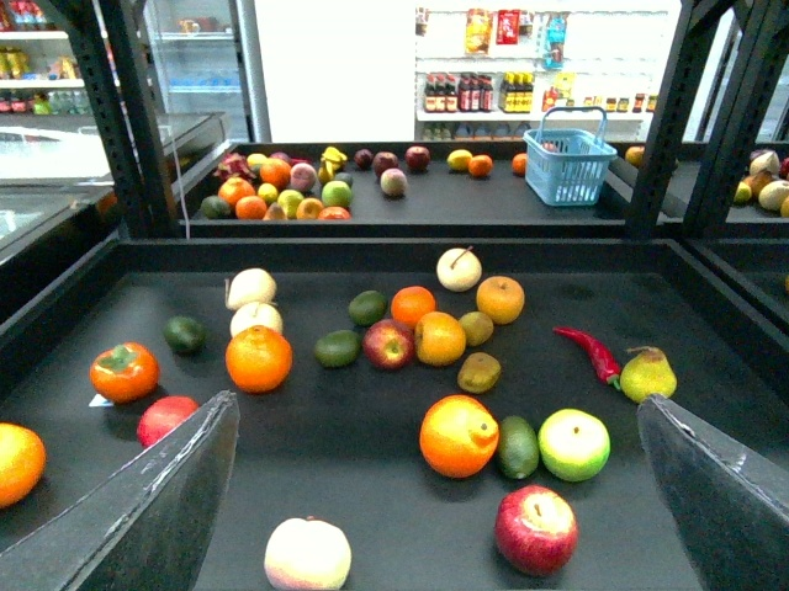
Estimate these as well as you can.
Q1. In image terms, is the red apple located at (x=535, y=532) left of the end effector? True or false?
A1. False

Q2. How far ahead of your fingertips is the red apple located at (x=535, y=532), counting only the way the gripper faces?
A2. 21.8 centimetres in the pointing direction.

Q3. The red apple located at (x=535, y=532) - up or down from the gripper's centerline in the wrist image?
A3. It has to go down to point at the red apple located at (x=535, y=532).

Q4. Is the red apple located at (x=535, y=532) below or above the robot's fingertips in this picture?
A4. The red apple located at (x=535, y=532) appears below the robot's fingertips in the picture.

